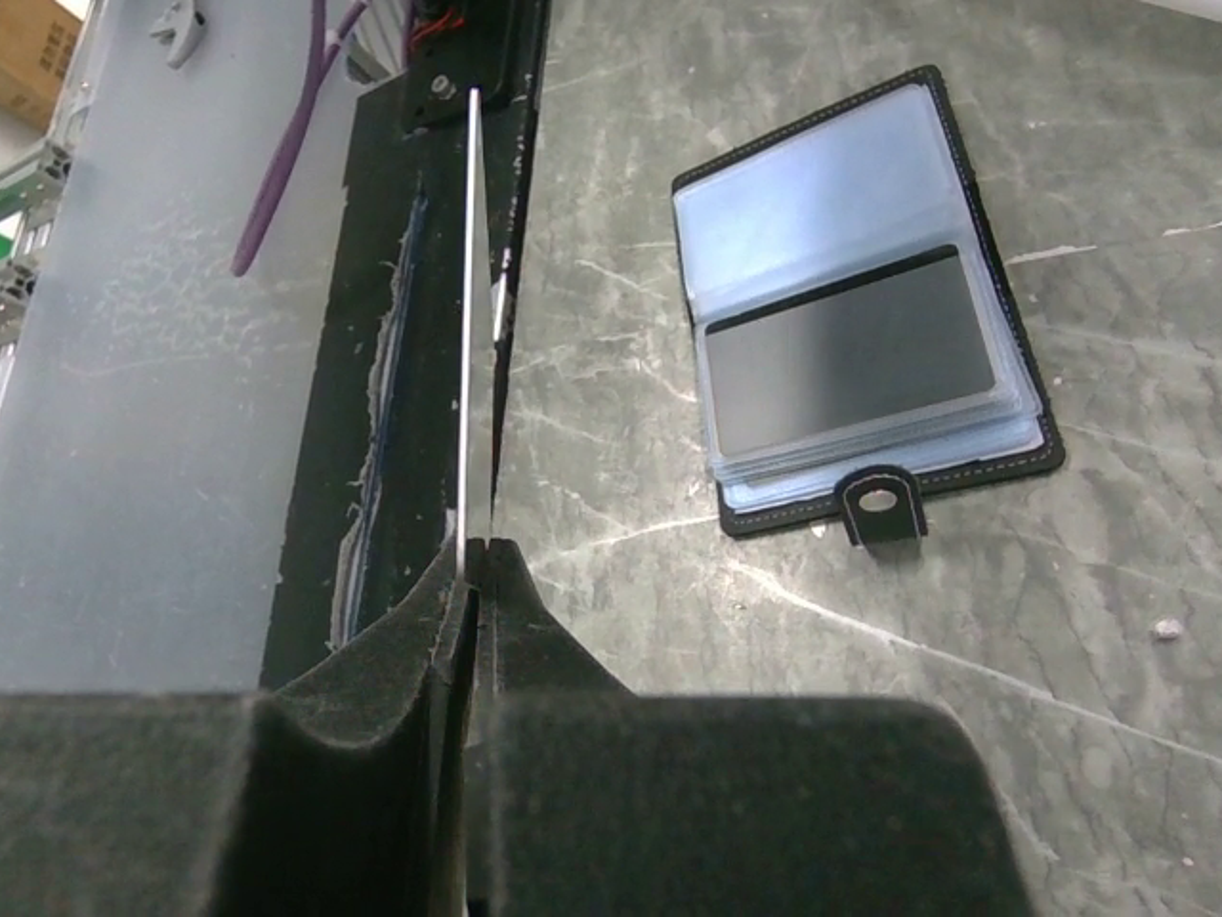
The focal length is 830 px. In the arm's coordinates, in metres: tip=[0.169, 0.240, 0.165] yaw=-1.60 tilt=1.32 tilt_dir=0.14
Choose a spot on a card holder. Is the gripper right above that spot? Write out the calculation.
Card holder: pixel (844, 201)
Going straight down, the gripper lands at: (762, 666)
Gap right in the image ≈ 0.051 m
Gap up in the image ≈ 0.156 m
Image right, in the arm's axes = (cos(yaw), sin(yaw)) = (cos(-1.60), sin(-1.60)) = (-0.029, -1.000)
Image up, in the arm's axes = (-sin(yaw), cos(yaw)) = (1.000, -0.029)
Move = gap right × image right + gap up × image up = 0.051 × (-0.029, -1.000) + 0.156 × (1.000, -0.029) = (0.155, -0.056) m
Goal = tip + move = (0.169, 0.240) + (0.155, -0.056) = (0.324, 0.184) m
Distance to move = √(0.155² + (-0.056)²) = 0.165 m
Lined up (within 0.02 m)? 0.165 ≥ 0.02, so no
